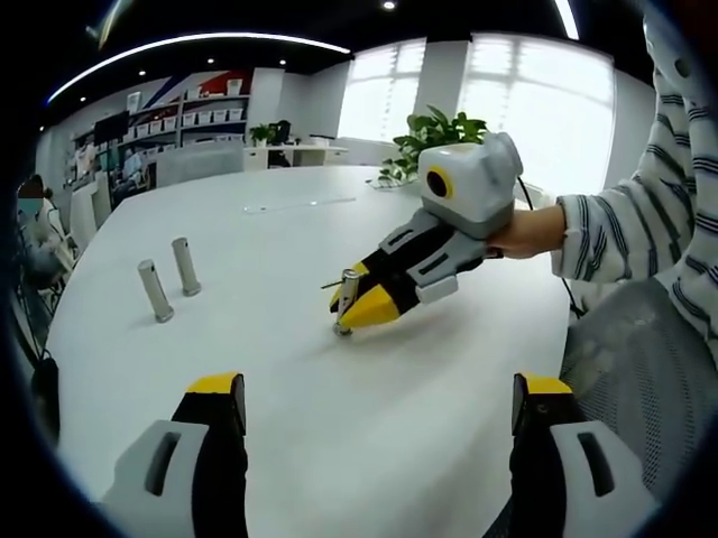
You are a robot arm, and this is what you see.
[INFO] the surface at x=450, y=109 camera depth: 84.5in
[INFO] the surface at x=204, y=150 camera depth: 28.9in
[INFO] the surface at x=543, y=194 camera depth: 45.9in
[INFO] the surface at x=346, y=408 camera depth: 6.1in
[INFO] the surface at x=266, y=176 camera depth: 31.2in
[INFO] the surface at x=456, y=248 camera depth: 7.3in
